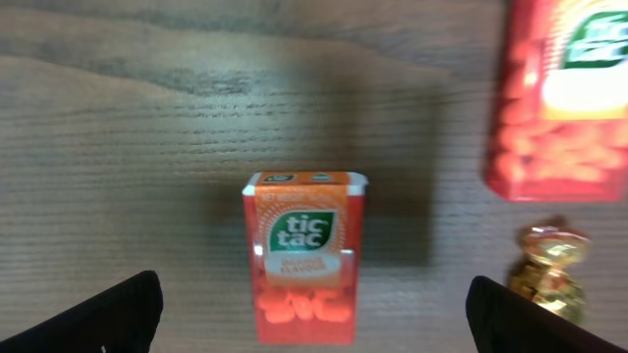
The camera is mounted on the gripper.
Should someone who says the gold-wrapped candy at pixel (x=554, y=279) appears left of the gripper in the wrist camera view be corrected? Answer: yes
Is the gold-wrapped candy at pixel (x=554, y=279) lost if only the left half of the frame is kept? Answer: yes
